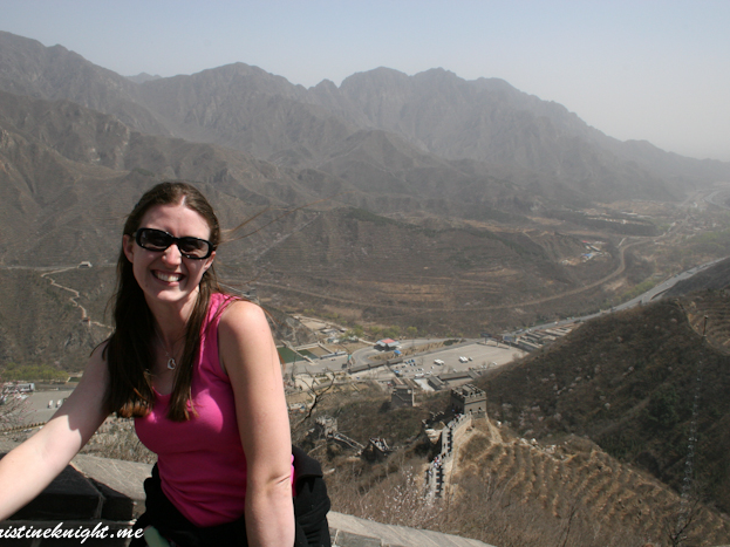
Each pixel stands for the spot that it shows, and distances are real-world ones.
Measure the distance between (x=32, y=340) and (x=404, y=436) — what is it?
26.5 metres

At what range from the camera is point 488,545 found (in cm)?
435

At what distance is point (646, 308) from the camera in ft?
85.7

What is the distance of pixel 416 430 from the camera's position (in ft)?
59.3

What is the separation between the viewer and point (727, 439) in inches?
625

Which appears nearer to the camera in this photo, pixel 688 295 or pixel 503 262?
pixel 688 295

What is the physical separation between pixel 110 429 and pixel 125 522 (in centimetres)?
849

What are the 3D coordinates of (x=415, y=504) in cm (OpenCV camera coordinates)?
(65, 300, 625)

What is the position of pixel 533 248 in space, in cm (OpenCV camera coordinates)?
(2575, -376, 7414)

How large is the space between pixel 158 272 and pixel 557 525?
28.9ft

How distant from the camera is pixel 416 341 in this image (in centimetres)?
4606

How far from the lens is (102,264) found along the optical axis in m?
48.0

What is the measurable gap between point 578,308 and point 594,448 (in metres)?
45.2

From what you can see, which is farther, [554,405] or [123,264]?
[554,405]

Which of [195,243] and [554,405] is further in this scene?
[554,405]

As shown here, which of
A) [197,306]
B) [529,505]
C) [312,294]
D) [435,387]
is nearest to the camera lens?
[197,306]

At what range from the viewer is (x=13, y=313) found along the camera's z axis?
32.1m

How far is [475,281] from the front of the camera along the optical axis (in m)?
62.2

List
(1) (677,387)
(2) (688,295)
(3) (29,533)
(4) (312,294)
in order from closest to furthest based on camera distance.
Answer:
1. (3) (29,533)
2. (1) (677,387)
3. (2) (688,295)
4. (4) (312,294)

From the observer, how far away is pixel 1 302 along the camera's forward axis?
1255 inches

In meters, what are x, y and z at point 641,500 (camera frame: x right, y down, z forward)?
(7.18, 5.91, 12.69)

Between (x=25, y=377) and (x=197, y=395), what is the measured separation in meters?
32.1

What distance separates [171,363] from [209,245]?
0.43 metres
